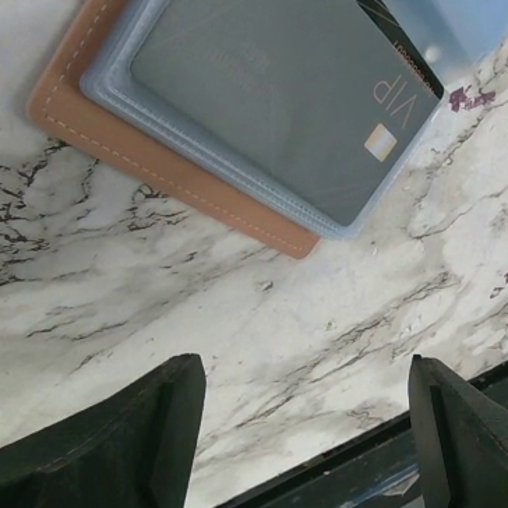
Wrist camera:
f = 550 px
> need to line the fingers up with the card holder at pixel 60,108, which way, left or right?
left
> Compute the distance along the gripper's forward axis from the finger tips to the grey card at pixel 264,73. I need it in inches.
1.9
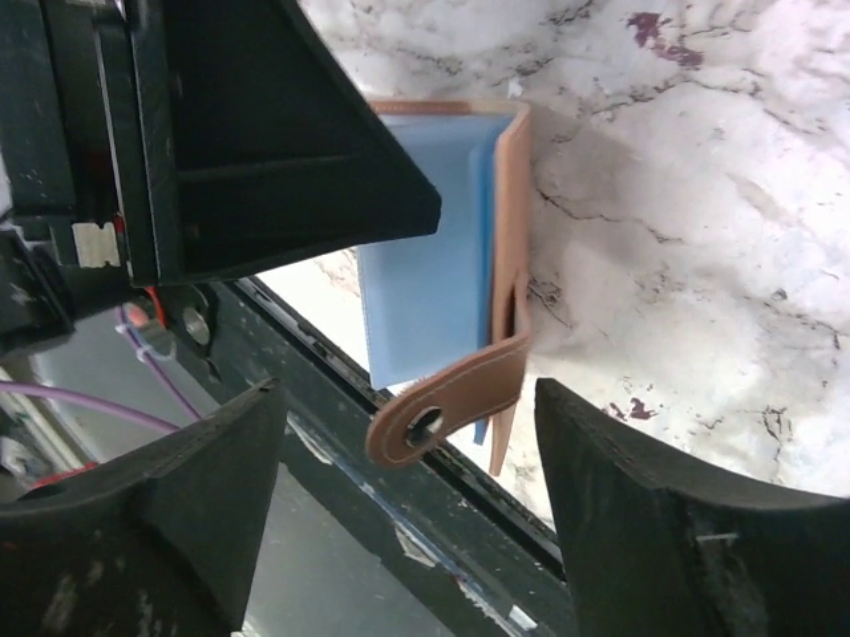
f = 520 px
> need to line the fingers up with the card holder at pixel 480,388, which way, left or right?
right
